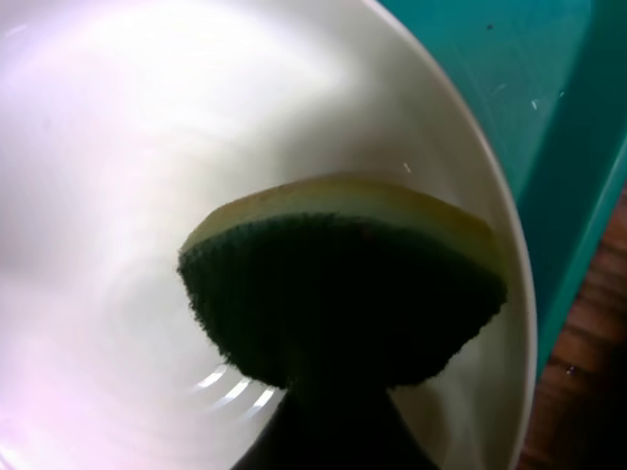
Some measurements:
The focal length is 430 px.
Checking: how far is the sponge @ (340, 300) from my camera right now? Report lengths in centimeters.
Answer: around 8.0 cm
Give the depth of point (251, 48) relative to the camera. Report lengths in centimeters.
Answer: around 10.6 cm
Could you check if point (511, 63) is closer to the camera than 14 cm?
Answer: yes
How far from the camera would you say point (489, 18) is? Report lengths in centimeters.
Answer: around 9.8 cm
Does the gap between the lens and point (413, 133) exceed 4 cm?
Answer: yes
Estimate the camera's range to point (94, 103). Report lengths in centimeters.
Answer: around 11.9 cm
